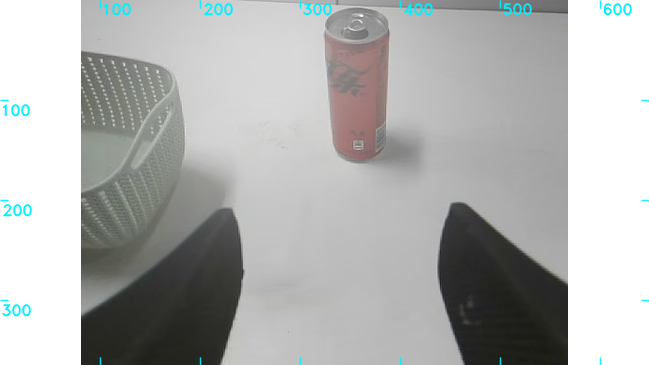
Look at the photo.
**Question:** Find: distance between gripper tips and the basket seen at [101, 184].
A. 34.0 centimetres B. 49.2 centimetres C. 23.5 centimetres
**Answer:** C

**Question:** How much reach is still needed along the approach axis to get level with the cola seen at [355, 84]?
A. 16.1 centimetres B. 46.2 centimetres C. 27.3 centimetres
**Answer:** C

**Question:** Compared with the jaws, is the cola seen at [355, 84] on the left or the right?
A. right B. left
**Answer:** A

